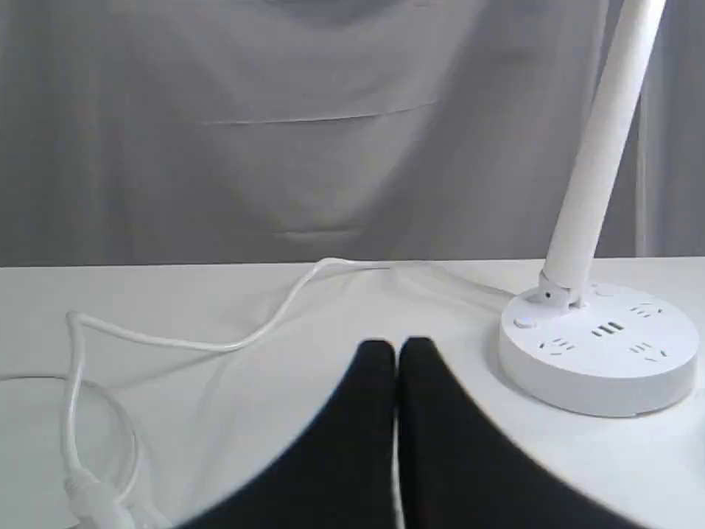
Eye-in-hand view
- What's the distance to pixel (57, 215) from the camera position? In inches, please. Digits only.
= 64.3
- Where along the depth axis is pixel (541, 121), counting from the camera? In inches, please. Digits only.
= 54.1
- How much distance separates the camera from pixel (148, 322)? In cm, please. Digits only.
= 62.1
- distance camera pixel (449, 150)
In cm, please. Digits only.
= 143.1
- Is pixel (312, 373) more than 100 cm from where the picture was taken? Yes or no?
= no
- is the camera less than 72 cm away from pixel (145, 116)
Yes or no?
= no
